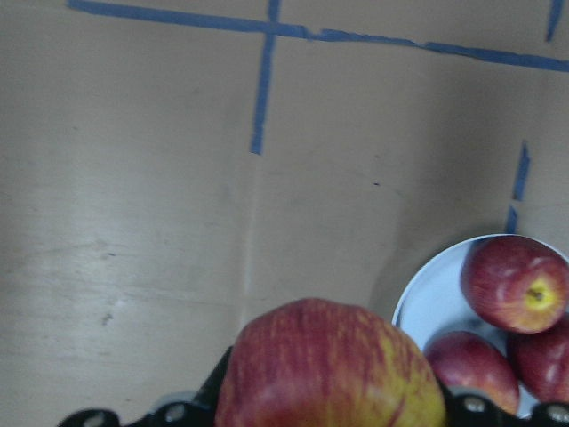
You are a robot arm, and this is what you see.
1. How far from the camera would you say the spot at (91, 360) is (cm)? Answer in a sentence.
The spot at (91, 360) lies at roughly 37.8 cm from the camera.
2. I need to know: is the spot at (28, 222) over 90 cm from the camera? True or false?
false
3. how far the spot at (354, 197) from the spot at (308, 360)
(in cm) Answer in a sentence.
The vector from the spot at (354, 197) to the spot at (308, 360) has a length of 26.7 cm.
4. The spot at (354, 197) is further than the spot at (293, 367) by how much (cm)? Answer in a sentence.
The distance from the camera to the spot at (354, 197) exceeds that to the spot at (293, 367) by 25.8 cm.
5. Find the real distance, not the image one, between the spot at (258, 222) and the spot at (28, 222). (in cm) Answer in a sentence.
The distance from the spot at (258, 222) to the spot at (28, 222) is 19.8 cm.
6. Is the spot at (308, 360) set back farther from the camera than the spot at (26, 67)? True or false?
false
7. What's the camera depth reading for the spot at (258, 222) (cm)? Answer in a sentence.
The spot at (258, 222) appears at a camera distance of 36.1 cm.
